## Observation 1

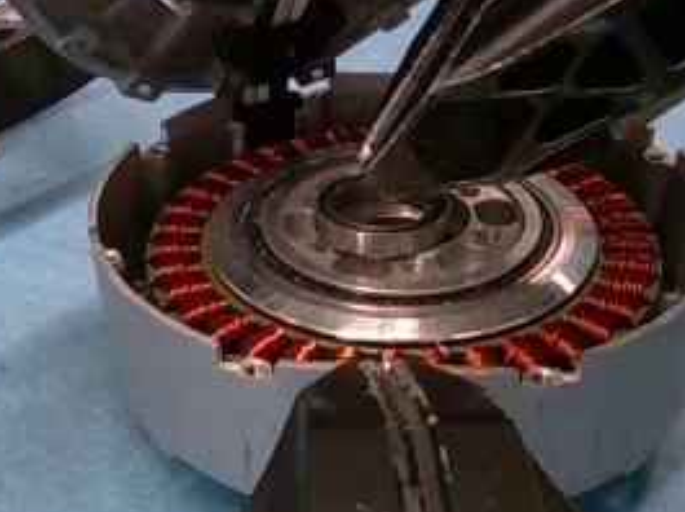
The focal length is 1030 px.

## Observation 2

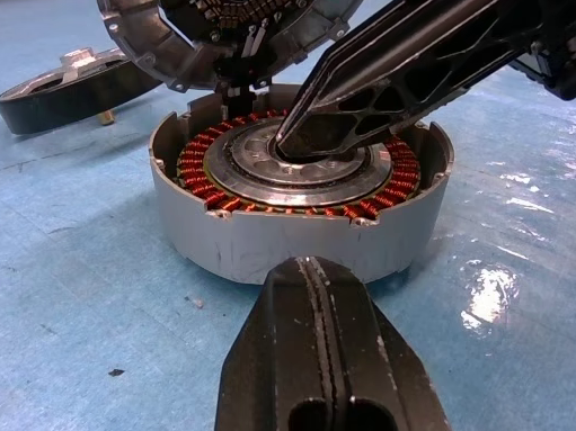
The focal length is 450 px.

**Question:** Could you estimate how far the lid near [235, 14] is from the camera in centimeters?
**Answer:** 15.0 centimeters

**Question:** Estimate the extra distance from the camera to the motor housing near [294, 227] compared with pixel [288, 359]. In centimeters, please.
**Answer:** 4.8 centimeters

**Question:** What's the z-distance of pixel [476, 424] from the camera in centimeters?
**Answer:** 10.1 centimeters

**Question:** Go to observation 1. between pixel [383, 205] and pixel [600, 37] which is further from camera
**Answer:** pixel [383, 205]

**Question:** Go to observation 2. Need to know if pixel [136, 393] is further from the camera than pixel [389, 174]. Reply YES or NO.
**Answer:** NO

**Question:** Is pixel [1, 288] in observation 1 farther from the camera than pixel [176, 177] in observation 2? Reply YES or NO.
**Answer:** YES

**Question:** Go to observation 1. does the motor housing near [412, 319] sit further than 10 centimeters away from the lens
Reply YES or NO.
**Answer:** YES

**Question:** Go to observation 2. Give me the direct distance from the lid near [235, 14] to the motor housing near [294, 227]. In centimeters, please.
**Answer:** 8.3 centimeters

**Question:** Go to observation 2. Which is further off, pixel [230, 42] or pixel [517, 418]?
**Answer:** pixel [230, 42]

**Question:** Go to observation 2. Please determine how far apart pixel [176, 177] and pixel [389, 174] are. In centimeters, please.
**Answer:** 7.3 centimeters

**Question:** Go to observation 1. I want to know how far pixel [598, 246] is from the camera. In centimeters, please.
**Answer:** 15.2 centimeters

